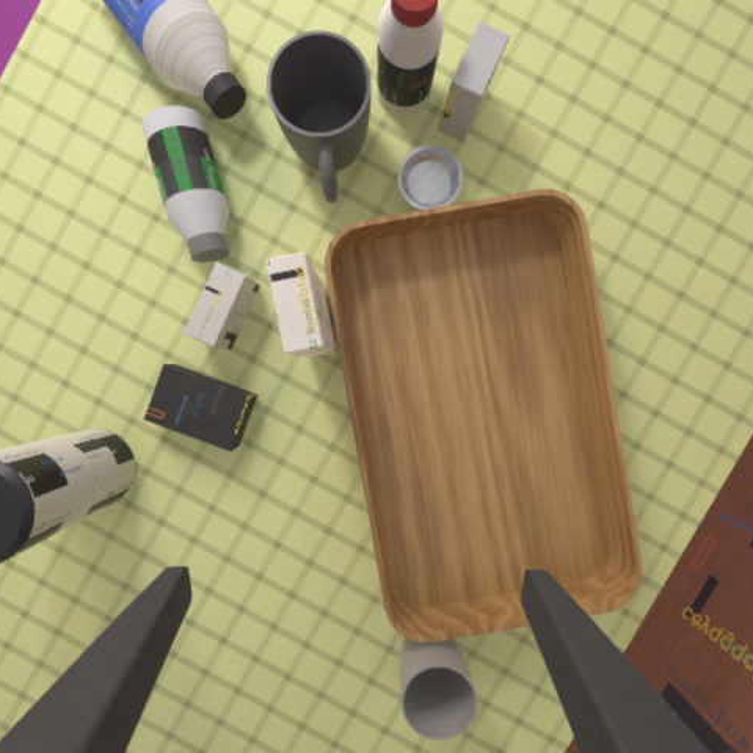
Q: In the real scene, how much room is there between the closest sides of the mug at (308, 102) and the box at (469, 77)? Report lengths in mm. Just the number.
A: 56
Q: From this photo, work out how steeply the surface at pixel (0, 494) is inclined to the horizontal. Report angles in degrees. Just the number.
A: 0
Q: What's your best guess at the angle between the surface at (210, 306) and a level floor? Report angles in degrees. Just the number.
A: 0
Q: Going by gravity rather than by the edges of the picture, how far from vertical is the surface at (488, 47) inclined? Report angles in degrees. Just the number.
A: 90
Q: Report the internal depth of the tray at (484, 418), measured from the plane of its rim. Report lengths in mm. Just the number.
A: 41
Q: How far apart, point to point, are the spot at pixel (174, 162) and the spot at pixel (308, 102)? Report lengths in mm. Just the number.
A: 120
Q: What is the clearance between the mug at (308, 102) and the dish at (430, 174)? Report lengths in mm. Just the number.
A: 34
